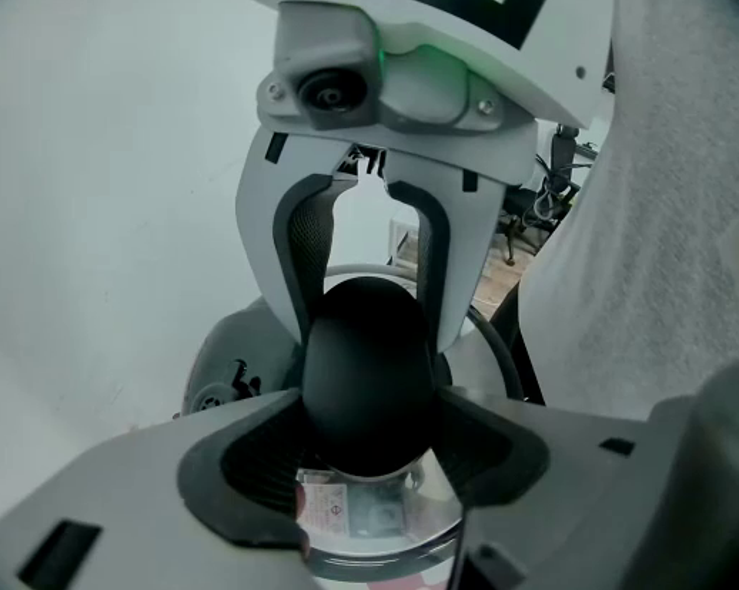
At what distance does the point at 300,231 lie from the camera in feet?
0.357

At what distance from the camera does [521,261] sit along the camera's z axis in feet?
5.460

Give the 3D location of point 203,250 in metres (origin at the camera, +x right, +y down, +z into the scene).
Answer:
(-0.338, -0.089, 0.364)

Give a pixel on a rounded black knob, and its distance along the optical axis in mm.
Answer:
(363, 376), 86 mm

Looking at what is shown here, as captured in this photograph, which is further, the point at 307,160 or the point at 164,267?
the point at 164,267

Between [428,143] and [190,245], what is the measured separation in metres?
0.454

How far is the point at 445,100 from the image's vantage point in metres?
0.059

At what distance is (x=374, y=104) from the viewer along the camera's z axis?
0.207 feet

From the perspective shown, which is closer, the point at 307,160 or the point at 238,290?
the point at 307,160

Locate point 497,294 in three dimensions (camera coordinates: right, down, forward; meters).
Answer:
(0.943, 0.001, 1.466)

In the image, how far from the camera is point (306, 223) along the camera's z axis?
0.361 feet

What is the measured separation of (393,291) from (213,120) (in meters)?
0.465

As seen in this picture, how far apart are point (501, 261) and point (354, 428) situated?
193.2 centimetres

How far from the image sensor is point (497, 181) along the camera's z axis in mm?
87

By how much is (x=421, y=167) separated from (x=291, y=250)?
0.076 metres

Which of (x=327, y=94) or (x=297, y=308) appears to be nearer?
(x=327, y=94)

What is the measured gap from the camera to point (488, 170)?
83 mm

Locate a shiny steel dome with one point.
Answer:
(365, 520)

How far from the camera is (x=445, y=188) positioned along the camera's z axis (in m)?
0.093
